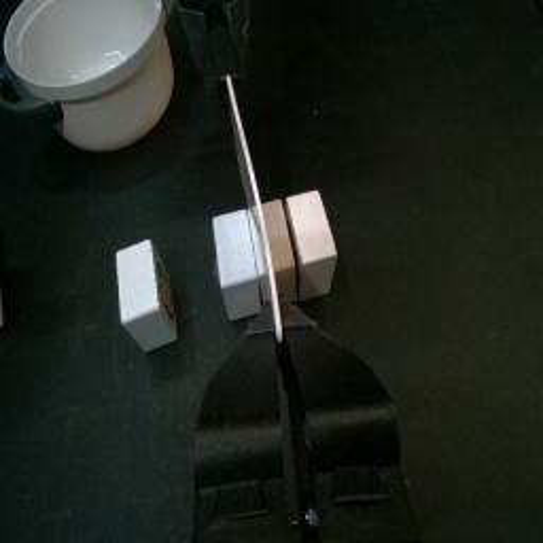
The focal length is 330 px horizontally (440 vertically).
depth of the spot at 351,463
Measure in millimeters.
The spot at 351,463 sits about 72 mm away.
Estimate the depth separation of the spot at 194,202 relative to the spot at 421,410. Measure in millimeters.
59 mm more distance.
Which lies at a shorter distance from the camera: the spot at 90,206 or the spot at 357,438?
The spot at 357,438 is in front.
